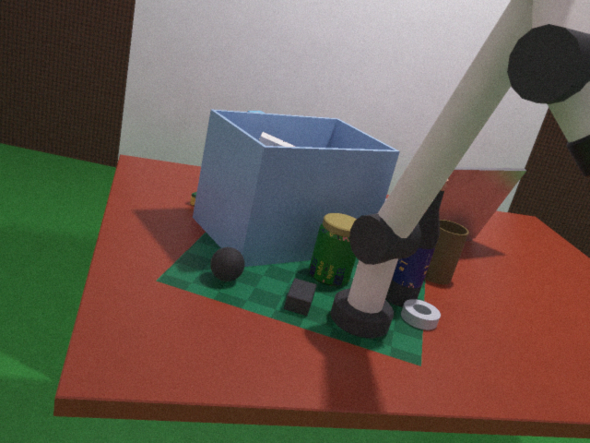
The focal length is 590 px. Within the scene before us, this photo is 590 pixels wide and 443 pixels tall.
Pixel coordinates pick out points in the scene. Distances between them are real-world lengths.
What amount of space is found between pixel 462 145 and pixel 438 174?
0.167 ft

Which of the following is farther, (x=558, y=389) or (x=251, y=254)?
(x=251, y=254)

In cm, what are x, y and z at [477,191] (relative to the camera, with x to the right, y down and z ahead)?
(38.3, -6.3, 124.7)

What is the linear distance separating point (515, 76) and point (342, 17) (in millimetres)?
999

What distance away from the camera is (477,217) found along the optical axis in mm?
1328

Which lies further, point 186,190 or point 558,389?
point 186,190

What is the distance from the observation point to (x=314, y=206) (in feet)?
3.476

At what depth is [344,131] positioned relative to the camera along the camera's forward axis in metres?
1.236

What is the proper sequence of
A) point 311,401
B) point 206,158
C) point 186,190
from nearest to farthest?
point 311,401 < point 206,158 < point 186,190

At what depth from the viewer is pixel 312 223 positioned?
3.531 feet

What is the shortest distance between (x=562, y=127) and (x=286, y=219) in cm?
53.1

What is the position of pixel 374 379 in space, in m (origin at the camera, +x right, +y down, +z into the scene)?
(0.110, 0.218, 0.818)

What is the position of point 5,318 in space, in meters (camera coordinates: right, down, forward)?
(-1.042, 0.351, 2.140)

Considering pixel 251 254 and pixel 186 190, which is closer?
pixel 251 254

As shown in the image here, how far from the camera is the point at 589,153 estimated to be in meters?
0.578

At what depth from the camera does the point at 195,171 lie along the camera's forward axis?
1419mm

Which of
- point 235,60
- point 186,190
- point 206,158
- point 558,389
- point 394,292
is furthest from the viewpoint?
point 235,60

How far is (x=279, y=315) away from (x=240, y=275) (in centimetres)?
10.0

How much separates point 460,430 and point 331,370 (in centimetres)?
18.9

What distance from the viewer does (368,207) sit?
113.6cm

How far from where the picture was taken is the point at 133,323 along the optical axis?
81.3 cm

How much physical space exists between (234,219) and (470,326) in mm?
447

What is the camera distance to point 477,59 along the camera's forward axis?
722 mm
